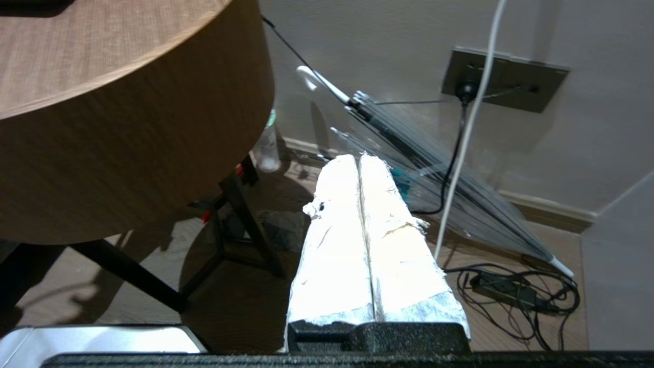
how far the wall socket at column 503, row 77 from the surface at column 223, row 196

68.1 cm

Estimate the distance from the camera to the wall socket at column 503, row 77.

54.0 cm

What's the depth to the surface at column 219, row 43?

27.8 cm

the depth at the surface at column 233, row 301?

72.7 cm

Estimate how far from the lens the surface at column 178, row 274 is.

79.0 cm

